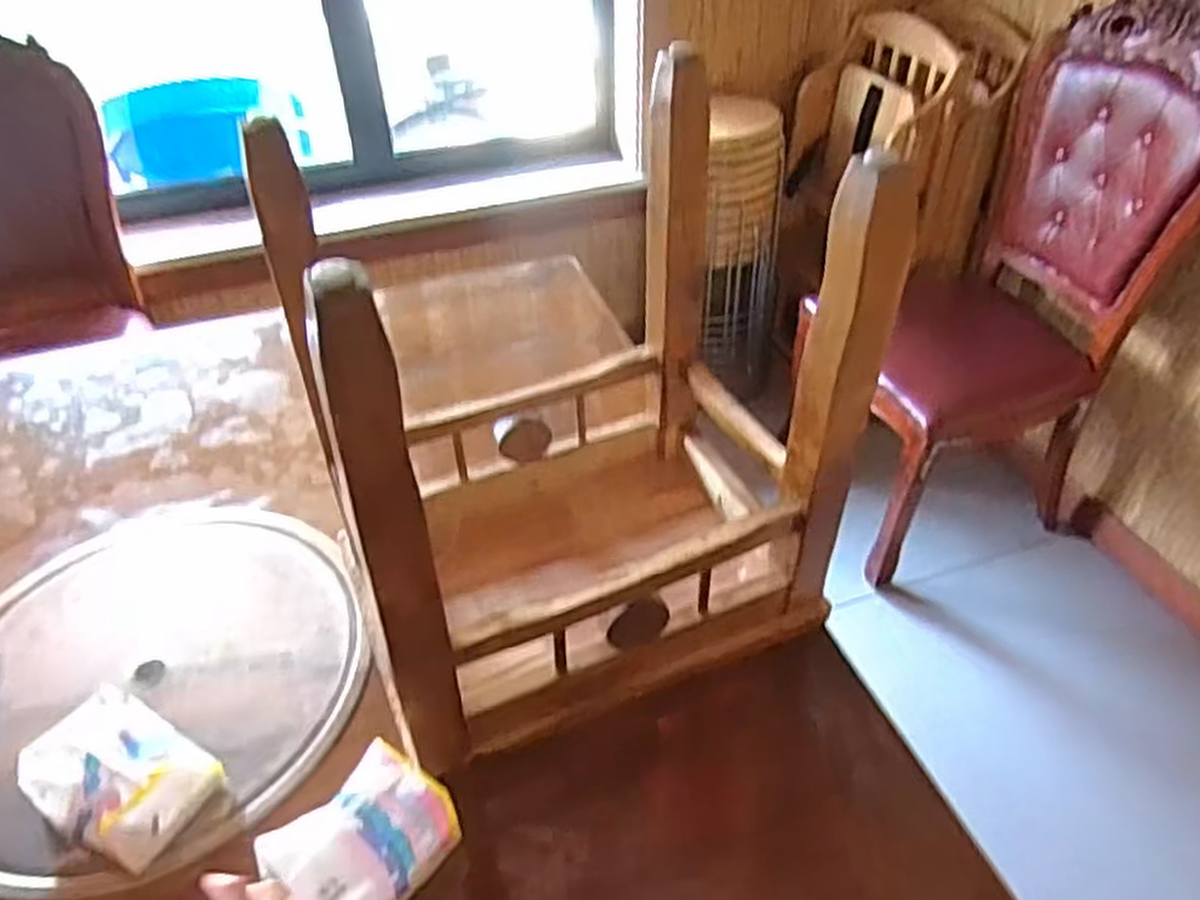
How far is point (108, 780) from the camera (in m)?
0.614
